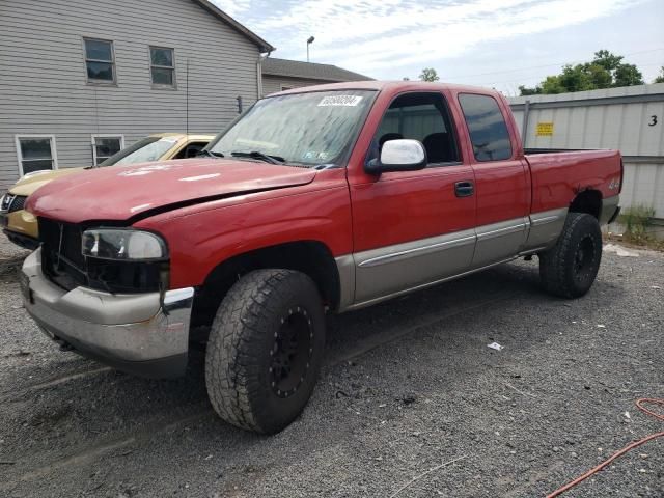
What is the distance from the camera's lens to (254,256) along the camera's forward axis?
9.48 ft

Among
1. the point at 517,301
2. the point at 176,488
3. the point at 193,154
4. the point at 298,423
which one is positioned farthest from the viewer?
the point at 193,154

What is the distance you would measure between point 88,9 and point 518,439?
1490 cm

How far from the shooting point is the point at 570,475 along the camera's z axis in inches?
97.5

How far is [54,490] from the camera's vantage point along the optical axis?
2408 millimetres

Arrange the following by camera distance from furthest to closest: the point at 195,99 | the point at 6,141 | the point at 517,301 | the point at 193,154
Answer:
the point at 195,99, the point at 6,141, the point at 193,154, the point at 517,301

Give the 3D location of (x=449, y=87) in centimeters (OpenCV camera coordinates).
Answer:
(91, -124, 402)

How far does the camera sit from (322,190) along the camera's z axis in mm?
2965

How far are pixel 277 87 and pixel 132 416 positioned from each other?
785 inches

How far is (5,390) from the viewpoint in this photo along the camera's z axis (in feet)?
10.9

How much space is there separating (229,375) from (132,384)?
4.09ft

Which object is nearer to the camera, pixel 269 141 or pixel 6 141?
pixel 269 141

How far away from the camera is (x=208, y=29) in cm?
1609

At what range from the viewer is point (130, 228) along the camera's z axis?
2.34m

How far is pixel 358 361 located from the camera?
12.3ft

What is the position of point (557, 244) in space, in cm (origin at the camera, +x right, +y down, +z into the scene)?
(215, -4, 498)

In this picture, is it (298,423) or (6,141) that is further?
(6,141)

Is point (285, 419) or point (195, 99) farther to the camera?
point (195, 99)

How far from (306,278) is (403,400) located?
996mm

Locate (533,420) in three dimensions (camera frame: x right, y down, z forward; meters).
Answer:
(1.14, 0.97, 2.95)

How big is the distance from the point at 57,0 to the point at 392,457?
573 inches

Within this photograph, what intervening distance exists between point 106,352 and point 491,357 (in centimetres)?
264

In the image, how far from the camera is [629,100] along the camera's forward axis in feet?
29.6
